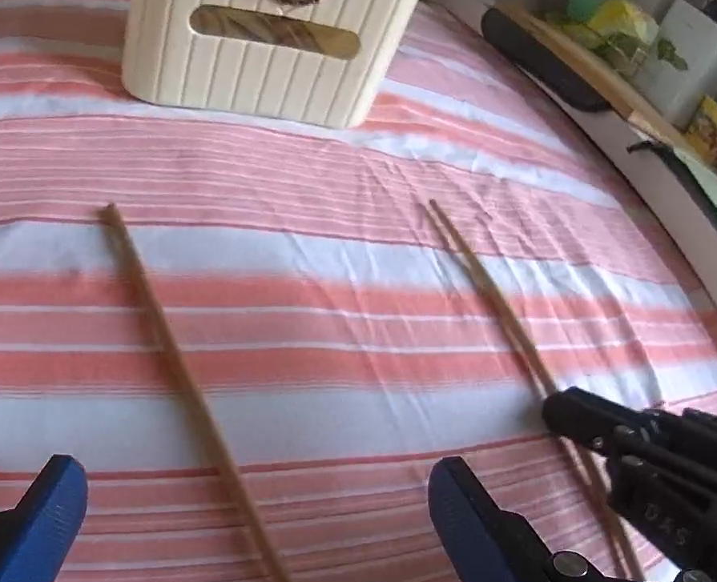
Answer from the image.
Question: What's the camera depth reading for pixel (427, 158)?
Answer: 0.326 m

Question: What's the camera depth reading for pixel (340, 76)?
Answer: 0.273 m

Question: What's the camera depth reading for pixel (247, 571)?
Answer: 0.123 m

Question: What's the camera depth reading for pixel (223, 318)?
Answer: 0.177 m

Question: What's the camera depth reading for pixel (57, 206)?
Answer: 0.177 m

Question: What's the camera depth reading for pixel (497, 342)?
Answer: 0.232 m

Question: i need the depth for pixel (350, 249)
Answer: 0.233 m

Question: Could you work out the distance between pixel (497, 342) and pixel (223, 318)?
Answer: 0.131 m

